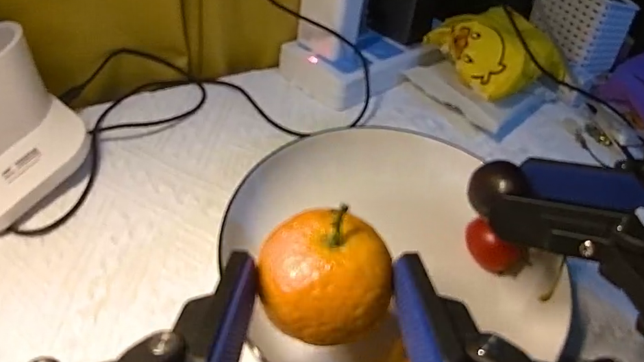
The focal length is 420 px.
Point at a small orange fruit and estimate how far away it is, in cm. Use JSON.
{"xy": [326, 267], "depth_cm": 11.0}
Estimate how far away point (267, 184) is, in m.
0.21
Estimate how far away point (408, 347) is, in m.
0.10
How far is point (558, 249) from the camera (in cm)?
11.9
